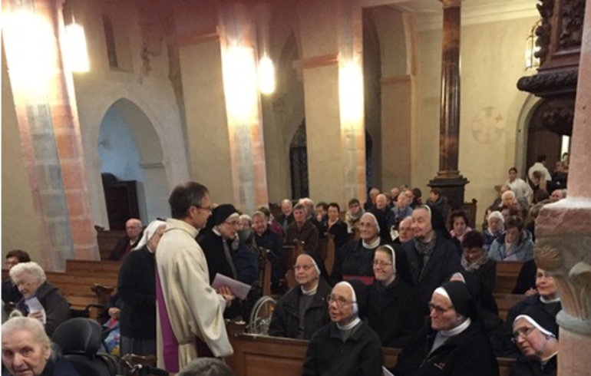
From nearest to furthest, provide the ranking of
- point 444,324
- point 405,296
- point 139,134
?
point 444,324, point 405,296, point 139,134

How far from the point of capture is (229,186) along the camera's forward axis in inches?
414

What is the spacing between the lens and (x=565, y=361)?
4.28 feet

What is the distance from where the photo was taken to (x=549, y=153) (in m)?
13.4

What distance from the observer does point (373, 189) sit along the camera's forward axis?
32.0 ft

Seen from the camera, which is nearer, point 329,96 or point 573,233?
point 573,233

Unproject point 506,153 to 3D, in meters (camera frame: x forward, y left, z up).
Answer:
(13.42, -6.19, 1.02)

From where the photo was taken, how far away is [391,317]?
11.3 feet

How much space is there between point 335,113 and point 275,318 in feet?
26.3

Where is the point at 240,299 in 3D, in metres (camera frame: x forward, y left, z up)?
(3.78, 0.45, -0.92)

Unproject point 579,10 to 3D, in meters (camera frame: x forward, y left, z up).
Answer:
(1.95, -1.21, 0.76)

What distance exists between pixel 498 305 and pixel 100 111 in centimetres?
1032

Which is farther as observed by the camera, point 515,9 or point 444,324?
point 515,9

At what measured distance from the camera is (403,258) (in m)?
3.66

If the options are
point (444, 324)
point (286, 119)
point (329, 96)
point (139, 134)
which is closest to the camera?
point (444, 324)

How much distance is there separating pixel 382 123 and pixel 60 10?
390 inches

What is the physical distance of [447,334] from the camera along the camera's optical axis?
272cm

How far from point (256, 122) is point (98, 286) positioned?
5.74m

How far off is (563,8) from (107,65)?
11.4 metres

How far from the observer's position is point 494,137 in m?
13.6

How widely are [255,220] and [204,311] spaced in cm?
384

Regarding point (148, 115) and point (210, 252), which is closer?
point (210, 252)

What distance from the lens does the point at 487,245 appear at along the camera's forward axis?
5660mm
